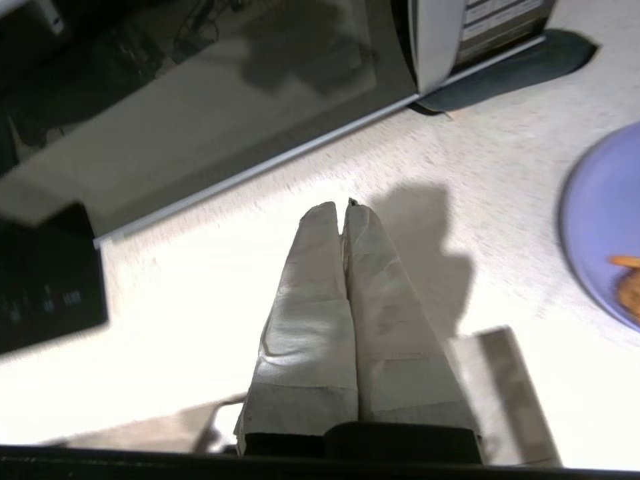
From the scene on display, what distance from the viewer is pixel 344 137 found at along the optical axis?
44.7 cm

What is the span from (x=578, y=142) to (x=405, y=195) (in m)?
0.156

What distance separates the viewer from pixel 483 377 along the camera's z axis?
0.378 meters

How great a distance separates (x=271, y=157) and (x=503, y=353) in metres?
0.275

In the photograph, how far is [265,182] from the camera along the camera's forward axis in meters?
0.459

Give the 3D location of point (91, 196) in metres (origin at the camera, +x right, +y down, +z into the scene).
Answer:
(-0.206, -0.039, 0.377)

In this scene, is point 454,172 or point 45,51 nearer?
point 45,51

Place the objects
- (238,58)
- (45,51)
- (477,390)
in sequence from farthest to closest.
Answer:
(477,390) > (238,58) > (45,51)

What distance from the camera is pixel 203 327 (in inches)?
17.19

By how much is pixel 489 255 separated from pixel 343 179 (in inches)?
6.07

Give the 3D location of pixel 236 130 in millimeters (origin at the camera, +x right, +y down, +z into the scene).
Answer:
(-72, -93, 365)

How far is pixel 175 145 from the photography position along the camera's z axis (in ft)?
1.162

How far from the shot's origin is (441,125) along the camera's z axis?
424mm

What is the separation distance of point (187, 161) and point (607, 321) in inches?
15.00

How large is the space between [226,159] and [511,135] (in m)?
0.264

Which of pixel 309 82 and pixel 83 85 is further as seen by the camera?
pixel 309 82

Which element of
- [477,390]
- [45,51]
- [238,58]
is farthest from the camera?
[477,390]

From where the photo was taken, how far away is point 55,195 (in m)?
0.356

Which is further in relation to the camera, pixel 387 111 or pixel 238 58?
pixel 387 111

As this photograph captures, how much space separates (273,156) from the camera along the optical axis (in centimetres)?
42.2

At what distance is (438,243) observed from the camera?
1.326ft

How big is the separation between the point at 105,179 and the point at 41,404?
277 mm

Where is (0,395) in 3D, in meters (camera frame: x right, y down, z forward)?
(-0.362, 0.176, 0.466)
